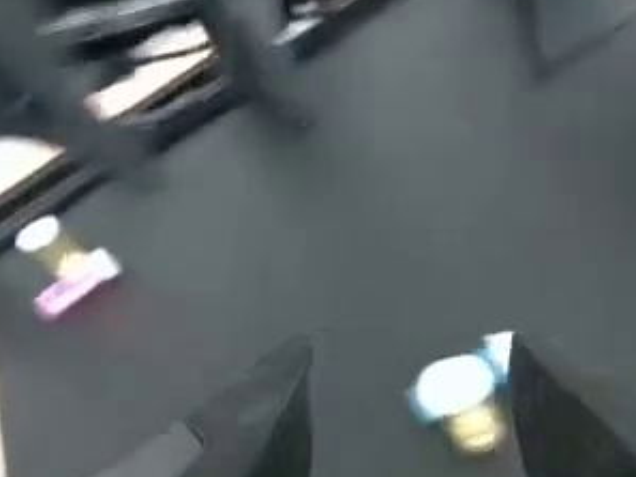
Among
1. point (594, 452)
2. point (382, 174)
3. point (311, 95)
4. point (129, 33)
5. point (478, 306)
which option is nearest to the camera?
point (594, 452)

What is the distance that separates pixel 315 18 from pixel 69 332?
1.248 feet

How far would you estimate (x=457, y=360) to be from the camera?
13.64 inches

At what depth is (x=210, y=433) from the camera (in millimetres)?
71

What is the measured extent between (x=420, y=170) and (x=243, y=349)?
0.190 metres

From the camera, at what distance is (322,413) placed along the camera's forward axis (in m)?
0.427

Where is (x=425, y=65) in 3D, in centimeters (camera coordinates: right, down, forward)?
(9.5, -15.4, 60.9)

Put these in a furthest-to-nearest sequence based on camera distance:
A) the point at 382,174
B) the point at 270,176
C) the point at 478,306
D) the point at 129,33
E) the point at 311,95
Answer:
the point at 311,95, the point at 270,176, the point at 382,174, the point at 478,306, the point at 129,33

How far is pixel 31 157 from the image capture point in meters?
0.733

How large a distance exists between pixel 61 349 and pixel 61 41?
1.228 ft

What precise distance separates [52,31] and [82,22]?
18mm

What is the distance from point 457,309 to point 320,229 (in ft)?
0.450

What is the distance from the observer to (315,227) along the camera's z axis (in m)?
0.534

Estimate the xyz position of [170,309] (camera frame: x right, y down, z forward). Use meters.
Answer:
(-0.114, 0.055, 0.539)

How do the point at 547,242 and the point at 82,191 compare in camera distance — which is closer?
the point at 547,242

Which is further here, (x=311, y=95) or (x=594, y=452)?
(x=311, y=95)

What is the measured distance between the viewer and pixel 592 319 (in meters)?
0.395

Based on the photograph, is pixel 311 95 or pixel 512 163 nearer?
pixel 512 163

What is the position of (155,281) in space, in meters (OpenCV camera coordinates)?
(-0.131, 0.035, 0.566)

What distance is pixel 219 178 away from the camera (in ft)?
2.038

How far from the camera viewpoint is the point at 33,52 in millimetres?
229

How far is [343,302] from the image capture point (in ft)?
1.563

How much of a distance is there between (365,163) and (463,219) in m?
0.111
